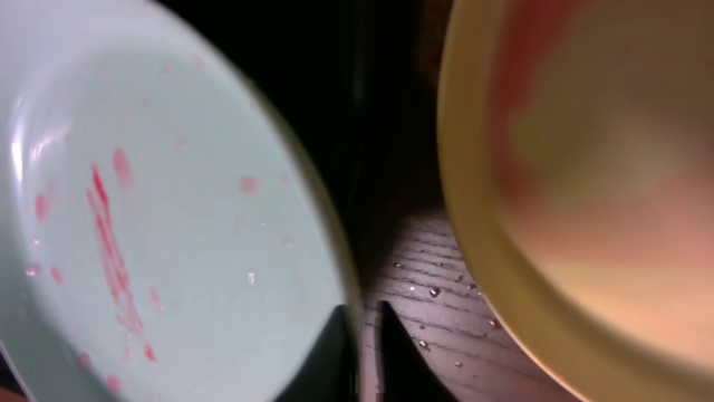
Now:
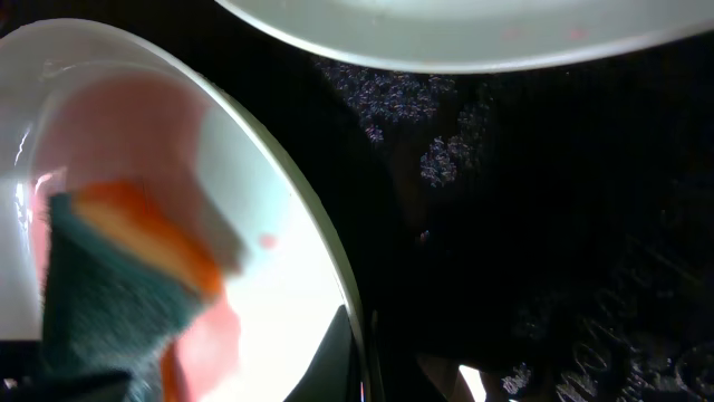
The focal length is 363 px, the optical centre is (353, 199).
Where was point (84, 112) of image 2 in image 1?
out of view
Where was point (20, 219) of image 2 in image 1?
out of view
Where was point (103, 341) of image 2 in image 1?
out of view
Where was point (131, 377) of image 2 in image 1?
out of view
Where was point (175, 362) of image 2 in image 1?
out of view
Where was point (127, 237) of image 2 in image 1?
out of view
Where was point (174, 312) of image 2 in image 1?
out of view
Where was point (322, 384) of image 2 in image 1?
on the gripper
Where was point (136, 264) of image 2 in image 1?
out of view
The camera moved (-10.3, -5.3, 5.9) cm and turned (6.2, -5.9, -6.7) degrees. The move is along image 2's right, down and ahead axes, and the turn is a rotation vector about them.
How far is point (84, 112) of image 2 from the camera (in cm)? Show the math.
Same point in image 1: out of view, so can't triangulate
Depth by eye ~ 13.3 cm
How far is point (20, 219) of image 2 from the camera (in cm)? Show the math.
Same point in image 1: out of view, so can't triangulate
Depth by eye ~ 15.9 cm
